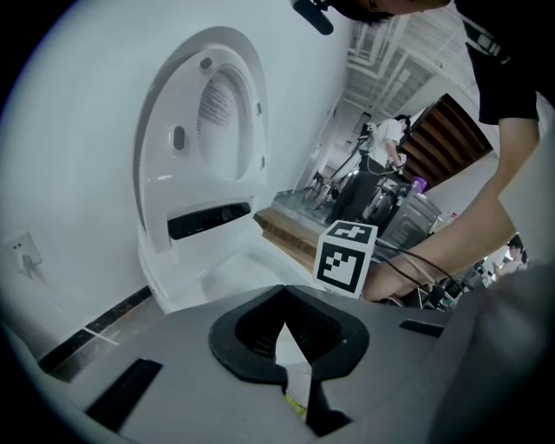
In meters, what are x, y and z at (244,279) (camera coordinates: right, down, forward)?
(-0.145, 0.234, 0.491)

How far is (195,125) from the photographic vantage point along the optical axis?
0.173 metres

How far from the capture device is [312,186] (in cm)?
380.4

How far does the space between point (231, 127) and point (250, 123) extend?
6.0 centimetres

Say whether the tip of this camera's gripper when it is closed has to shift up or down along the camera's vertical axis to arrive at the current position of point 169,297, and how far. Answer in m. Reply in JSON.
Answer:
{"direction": "down", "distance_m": 0.095}

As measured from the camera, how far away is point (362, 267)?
122mm

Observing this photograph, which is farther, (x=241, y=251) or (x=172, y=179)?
(x=241, y=251)

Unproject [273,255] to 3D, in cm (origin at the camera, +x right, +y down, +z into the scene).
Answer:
(-2.5, 13.0, 49.0)

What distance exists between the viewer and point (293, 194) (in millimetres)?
2139

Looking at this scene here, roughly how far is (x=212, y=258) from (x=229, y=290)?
211 mm

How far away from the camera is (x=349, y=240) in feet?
0.447

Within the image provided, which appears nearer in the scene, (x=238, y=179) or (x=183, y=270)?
(x=183, y=270)

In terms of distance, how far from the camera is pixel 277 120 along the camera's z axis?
722 millimetres

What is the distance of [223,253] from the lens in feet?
1.106

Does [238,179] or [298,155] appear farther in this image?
[298,155]

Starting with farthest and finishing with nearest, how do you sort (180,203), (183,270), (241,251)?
(241,251) → (183,270) → (180,203)

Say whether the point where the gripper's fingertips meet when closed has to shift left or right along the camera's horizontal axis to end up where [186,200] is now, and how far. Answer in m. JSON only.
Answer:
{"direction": "left", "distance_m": 0.183}

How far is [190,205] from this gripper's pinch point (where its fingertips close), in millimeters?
235

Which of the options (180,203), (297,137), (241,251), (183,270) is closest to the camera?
(180,203)

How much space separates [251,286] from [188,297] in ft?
0.994

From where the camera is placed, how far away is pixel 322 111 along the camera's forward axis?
135.3 centimetres

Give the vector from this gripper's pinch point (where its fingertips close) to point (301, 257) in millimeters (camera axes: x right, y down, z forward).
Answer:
(170, 250, 970)

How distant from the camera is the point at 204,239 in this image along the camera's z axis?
0.283 m

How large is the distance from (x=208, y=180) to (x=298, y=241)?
0.994 m

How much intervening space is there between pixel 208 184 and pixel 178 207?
0.078 metres

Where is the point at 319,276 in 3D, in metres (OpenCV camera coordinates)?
(0.050, 0.070, 0.156)

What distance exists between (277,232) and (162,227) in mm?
1022
